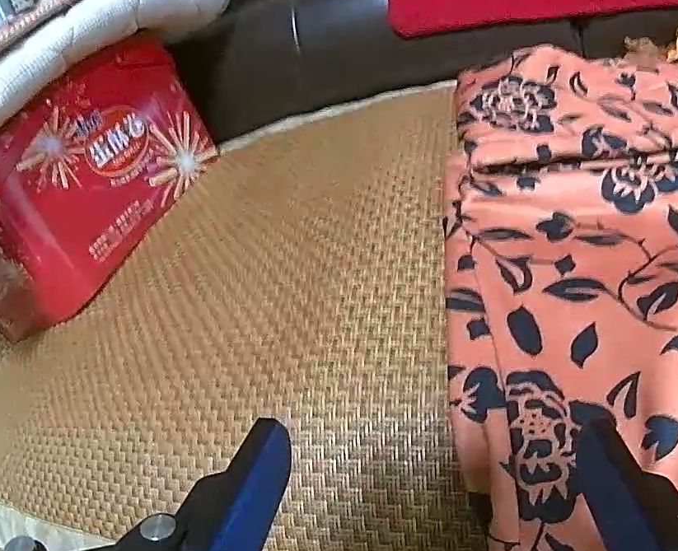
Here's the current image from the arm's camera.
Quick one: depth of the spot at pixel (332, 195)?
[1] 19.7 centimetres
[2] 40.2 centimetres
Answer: [2]
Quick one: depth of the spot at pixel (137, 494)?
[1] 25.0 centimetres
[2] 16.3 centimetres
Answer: [1]
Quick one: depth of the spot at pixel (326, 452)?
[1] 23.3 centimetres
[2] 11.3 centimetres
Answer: [1]
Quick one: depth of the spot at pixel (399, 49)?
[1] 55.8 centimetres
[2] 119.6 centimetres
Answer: [1]
